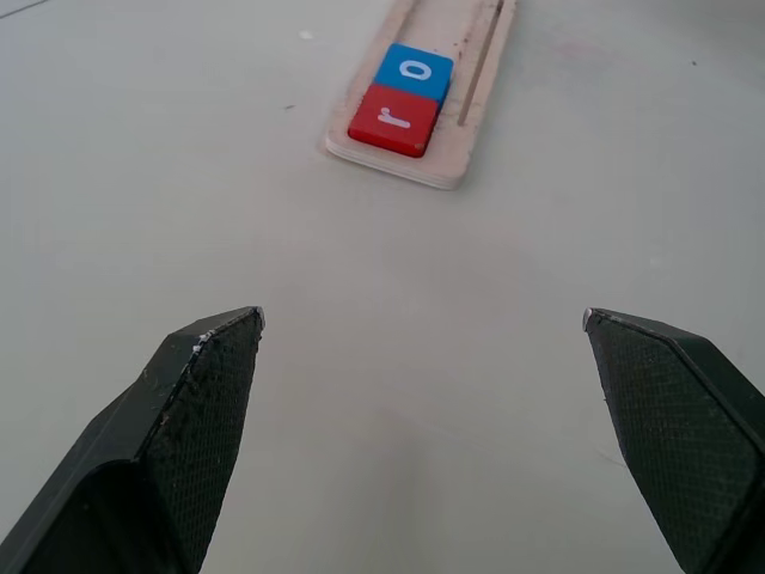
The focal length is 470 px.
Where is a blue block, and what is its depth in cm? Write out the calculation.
Position in the image: (412, 71)
Opposite edges: (384, 61), (448, 83)
Apparent size = sqrt((448 - 384)**2 + (83 - 61)**2) = 68 px
True size ~ 3.1 cm
Depth = focal length * true size / apparent size = 470 * 3.1 / 68 = 21.4 cm
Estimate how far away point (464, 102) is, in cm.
21.2
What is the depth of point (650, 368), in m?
0.077
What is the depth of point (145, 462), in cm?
5.7
